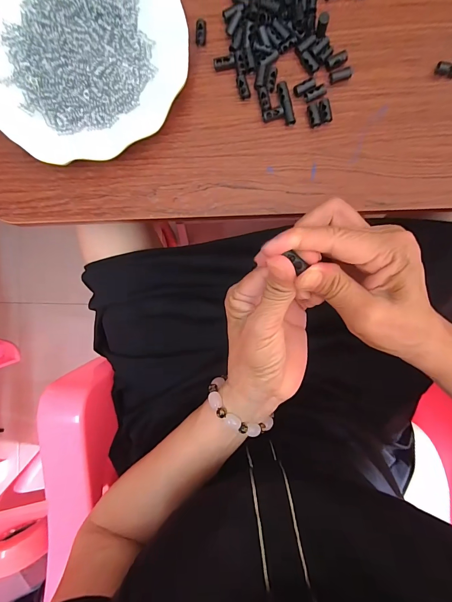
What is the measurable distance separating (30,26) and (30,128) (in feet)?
0.297

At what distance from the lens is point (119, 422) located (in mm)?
410

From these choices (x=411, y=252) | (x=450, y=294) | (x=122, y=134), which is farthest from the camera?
(x=450, y=294)

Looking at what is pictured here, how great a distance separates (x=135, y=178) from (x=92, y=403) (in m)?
0.235

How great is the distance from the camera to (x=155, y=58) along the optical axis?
0.286 metres

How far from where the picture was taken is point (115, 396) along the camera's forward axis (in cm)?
39.7

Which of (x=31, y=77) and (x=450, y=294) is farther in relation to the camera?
(x=450, y=294)

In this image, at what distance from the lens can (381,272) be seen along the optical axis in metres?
0.203

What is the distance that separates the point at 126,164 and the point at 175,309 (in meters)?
0.178

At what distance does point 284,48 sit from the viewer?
0.289 m

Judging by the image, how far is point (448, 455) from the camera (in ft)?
1.218

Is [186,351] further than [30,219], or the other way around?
[186,351]

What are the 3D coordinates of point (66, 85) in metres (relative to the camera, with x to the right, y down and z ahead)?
(-0.140, -0.190, 0.286)

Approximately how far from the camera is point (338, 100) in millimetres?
290

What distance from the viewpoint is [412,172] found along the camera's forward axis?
0.293 m

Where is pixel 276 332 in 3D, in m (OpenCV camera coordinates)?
(0.035, 0.022, 0.222)

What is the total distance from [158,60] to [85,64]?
0.064 meters

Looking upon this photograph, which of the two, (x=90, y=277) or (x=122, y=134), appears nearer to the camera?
(x=122, y=134)

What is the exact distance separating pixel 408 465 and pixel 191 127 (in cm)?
49.2

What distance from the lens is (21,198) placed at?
1.002 feet

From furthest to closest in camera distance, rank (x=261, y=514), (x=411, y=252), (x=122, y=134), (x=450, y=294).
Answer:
(x=450, y=294) → (x=122, y=134) → (x=261, y=514) → (x=411, y=252)

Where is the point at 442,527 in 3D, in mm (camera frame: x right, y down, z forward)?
(138, 144, 207)

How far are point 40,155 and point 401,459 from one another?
548 millimetres
